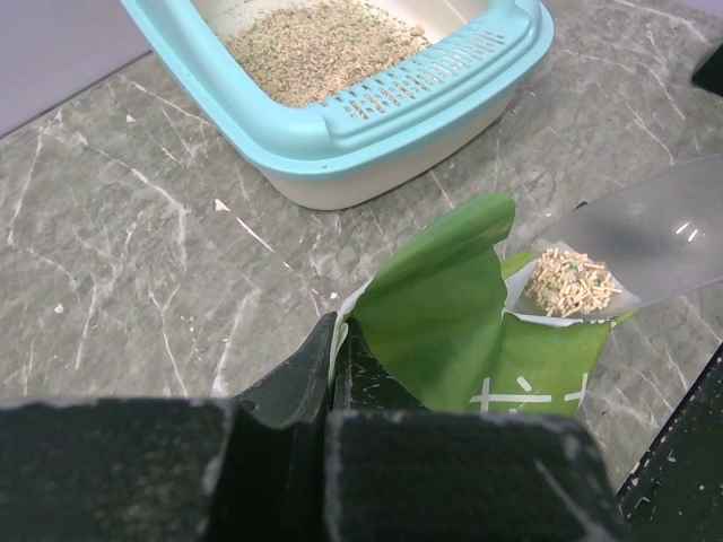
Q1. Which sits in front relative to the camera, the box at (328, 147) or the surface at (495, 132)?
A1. The box at (328, 147).

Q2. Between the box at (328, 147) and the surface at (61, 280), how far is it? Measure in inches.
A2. Roughly 11.7 in.

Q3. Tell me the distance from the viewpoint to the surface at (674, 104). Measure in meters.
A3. Roughly 0.474 m.

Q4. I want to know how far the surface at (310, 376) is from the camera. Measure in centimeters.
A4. Roughly 9.2 cm.

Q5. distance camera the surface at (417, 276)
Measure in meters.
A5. Roughly 0.142 m.

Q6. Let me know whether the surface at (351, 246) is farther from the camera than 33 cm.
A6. Yes.

